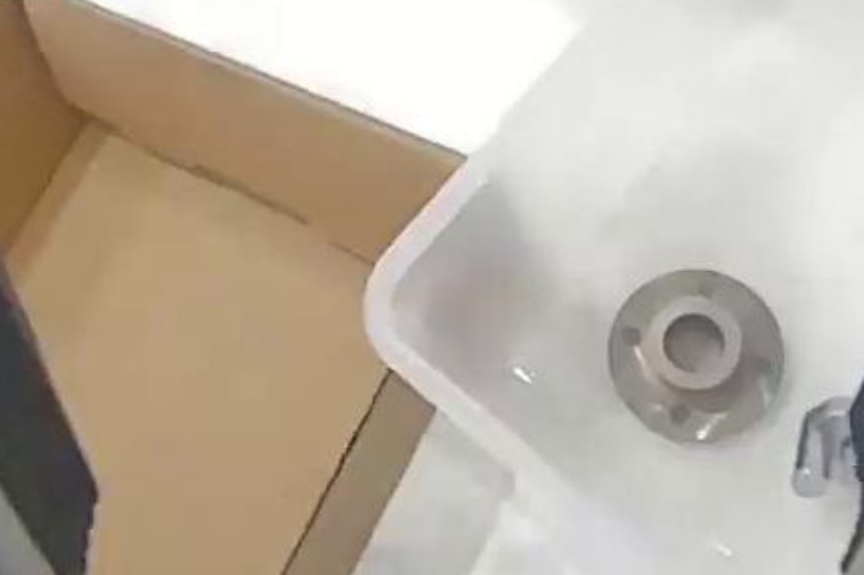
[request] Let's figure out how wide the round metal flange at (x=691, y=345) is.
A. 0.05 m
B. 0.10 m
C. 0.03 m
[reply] A. 0.05 m
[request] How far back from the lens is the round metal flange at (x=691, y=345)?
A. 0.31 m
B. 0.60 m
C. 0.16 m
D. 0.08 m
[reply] A. 0.31 m
